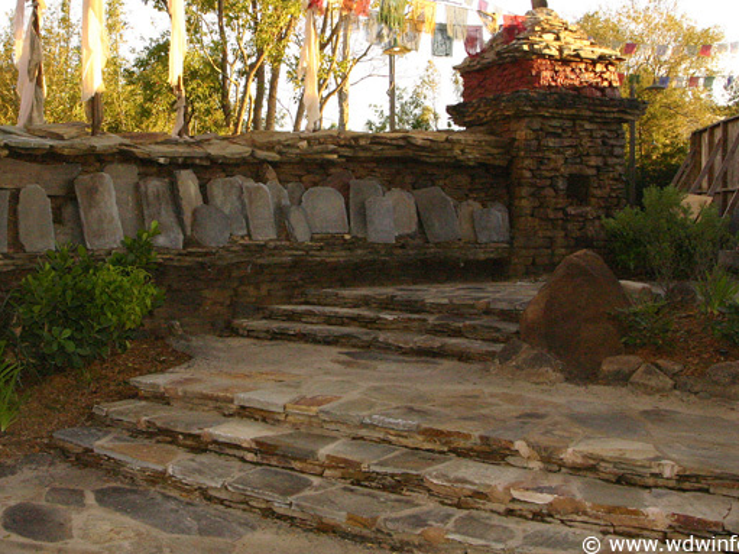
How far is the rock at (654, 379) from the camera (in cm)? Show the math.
Edge pixels: (634, 371), (673, 388)
Real size: about 24.3 cm
Size in the image = sqrt((673 - 634)^2 + (388 - 371)^2) = 43 px
Focal length: about 760 px
Depth = focal length * real size / size in the image = 760 * 24.3 / 43 = 429.5 cm
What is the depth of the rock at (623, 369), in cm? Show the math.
Edge pixels: (600, 364), (643, 363)
Real size: about 25.2 cm
Size in the image = sqrt((643 - 600)^2 + (364 - 363)^2) = 43 px
Depth = focal length * real size / size in the image = 760 * 25.2 / 43 = 445.4 cm
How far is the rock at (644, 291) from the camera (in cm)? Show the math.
Edge pixels: (623, 289), (665, 294)
Real size: about 28.5 cm
Size in the image = sqrt((665 - 623)^2 + (294 - 289)^2) = 42 px
Depth = focal length * real size / size in the image = 760 * 28.5 / 42 = 515.7 cm
